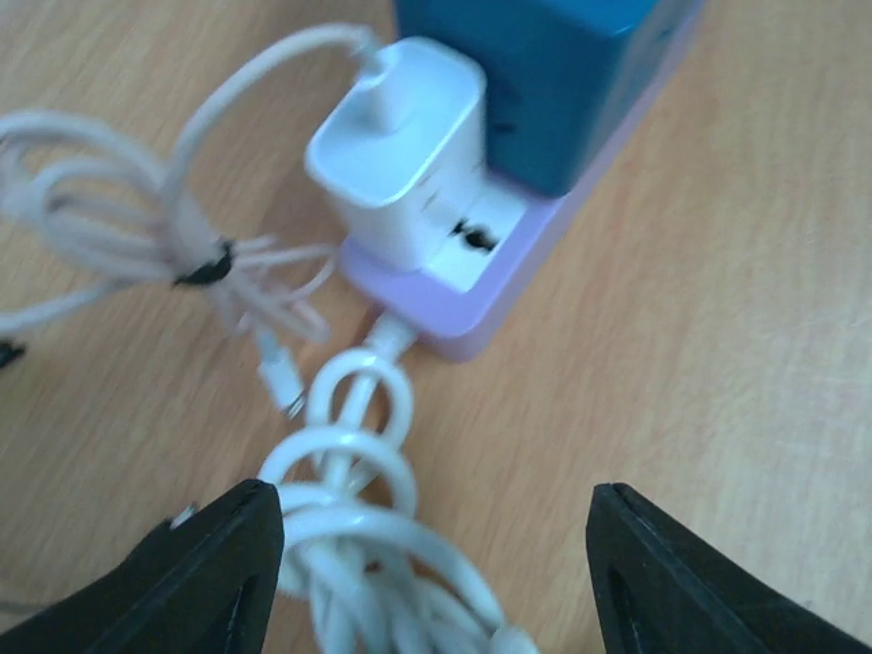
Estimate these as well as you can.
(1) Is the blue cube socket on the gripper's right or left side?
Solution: right
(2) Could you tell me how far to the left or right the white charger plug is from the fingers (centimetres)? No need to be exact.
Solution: left 1 centimetre
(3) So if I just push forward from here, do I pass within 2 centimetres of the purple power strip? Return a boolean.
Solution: true
